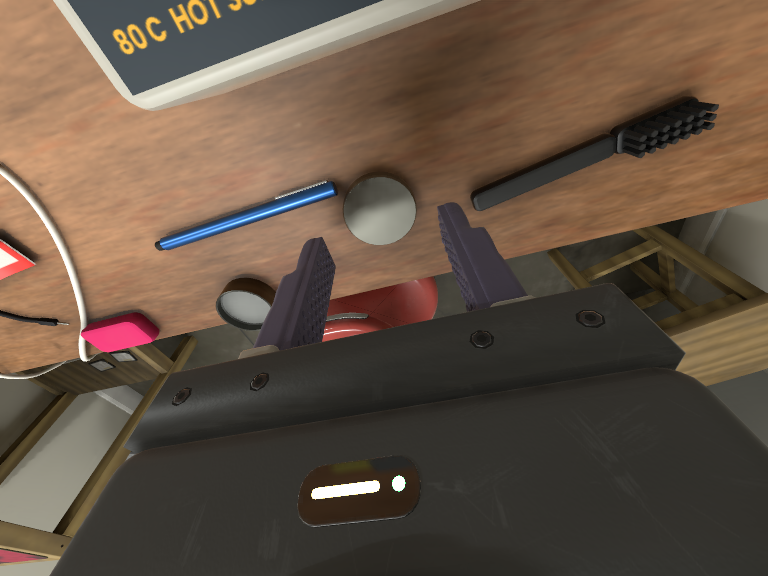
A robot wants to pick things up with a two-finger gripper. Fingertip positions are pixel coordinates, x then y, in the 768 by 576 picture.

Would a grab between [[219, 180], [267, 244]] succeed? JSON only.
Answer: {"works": true}

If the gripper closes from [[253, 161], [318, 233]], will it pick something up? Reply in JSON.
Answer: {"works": true}

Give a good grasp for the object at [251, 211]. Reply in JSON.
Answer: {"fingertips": [[227, 191], [258, 237]]}

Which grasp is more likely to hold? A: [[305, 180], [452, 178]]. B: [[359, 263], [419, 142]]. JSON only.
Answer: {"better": "B", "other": "blocked"}

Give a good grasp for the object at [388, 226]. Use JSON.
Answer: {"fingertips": [[375, 267], [385, 127]]}

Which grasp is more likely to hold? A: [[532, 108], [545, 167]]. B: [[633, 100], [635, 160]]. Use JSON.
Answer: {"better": "B", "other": "finger_hits_object"}

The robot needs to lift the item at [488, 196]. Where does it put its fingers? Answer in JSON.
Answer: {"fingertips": [[613, 90], [633, 177]]}

